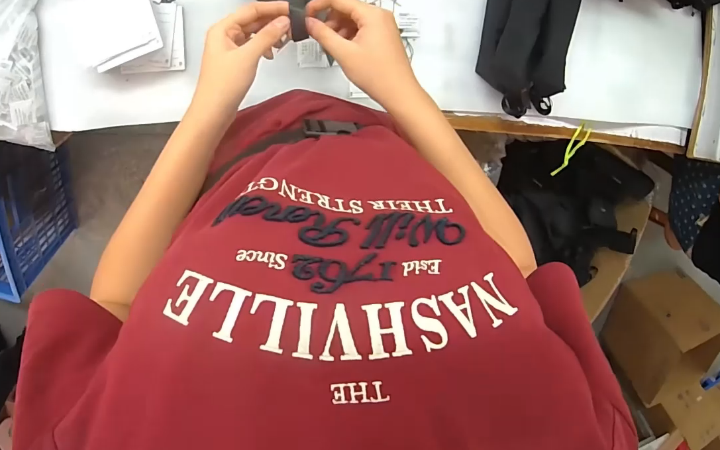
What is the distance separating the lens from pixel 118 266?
331 mm

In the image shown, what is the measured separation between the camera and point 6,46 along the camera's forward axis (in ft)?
1.188

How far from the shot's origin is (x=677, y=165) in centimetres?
92.3

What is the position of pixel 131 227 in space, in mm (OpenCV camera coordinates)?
(-204, 6, 328)

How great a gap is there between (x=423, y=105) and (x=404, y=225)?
0.497 ft

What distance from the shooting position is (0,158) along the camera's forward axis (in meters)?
0.817

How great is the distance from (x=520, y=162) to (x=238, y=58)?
2.842 ft

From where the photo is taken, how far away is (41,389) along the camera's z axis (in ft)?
0.560

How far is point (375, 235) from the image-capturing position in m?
0.240

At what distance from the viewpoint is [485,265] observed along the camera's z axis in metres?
0.227

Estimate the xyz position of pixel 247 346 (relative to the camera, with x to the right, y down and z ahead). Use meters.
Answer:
(-0.049, 0.056, 0.175)

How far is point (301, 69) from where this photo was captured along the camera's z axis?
0.513m

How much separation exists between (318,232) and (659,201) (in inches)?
46.75

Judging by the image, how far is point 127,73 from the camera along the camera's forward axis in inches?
18.70

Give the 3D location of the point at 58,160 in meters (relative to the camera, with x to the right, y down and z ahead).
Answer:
(-1.140, -0.224, 1.232)
